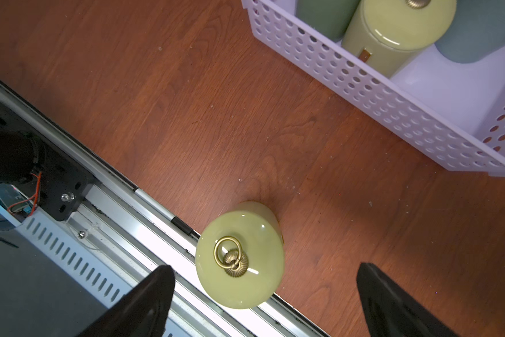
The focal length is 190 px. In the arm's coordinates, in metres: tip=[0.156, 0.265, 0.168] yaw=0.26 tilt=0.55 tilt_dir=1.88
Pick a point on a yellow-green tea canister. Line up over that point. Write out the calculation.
Yellow-green tea canister: at (239, 256)
Where the gripper would land: (270, 237)
Offset right in the image ≈ -0.025 m
Offset up in the image ≈ -0.012 m
Image right, in the arm's axes = (cos(yaw), sin(yaw)) = (cos(0.26), sin(0.26)) = (0.966, 0.257)
Image up, in the arm's axes = (-sin(yaw), cos(yaw)) = (-0.257, 0.966)
Move = offset right × image right + offset up × image up = -0.025 × (0.966, 0.257) + (-0.012) × (-0.257, 0.966) = (-0.021, -0.018) m
New position = tip + move = (0.156, 0.265) + (-0.021, -0.018) = (0.135, 0.247) m
Length of the move = √((-0.021)² + (-0.018)²) = 0.028 m
Already lined up (within 0.02 m)? 0.028 ≥ 0.02, so no
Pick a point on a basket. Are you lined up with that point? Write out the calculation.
Basket: at (358, 86)
Where the gripper would land: (270, 237)
Offset right in the image ≈ 0.095 m
Offset up in the image ≈ 0.142 m
Image right, in the arm's axes = (cos(yaw), sin(yaw)) = (cos(0.26), sin(0.26)) = (0.966, 0.257)
Image up, in the arm's axes = (-sin(yaw), cos(yaw)) = (-0.257, 0.966)
Move = offset right × image right + offset up × image up = 0.095 × (0.966, 0.257) + 0.142 × (-0.257, 0.966) = (0.055, 0.162) m
New position = tip + move = (0.156, 0.265) + (0.055, 0.162) = (0.211, 0.427) m
Length of the move = √(0.055² + 0.162²) = 0.171 m
Lined up (within 0.02 m)? 0.171 ≥ 0.02, so no
